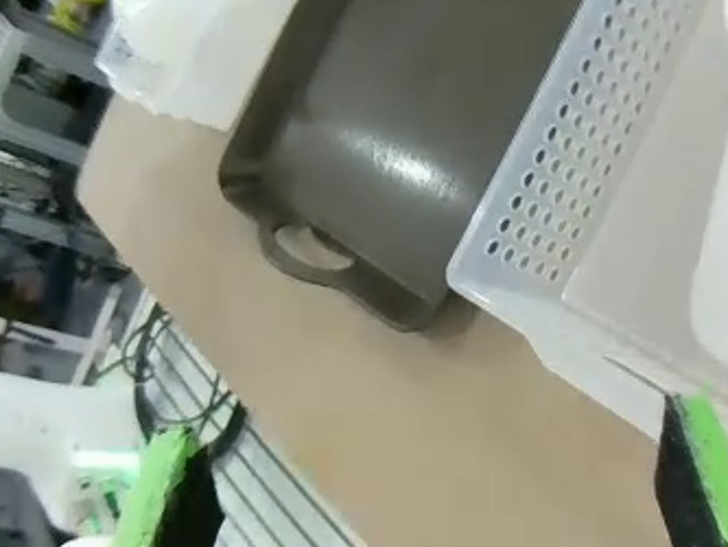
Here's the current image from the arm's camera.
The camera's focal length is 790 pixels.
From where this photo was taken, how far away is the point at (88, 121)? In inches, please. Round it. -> about 105 inches
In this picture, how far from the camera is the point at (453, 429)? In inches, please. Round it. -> about 17 inches
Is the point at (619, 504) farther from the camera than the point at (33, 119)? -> nope
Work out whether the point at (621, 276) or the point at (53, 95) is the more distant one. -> the point at (53, 95)
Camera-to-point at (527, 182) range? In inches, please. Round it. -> about 14 inches
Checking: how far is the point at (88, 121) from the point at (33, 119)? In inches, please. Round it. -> about 9 inches
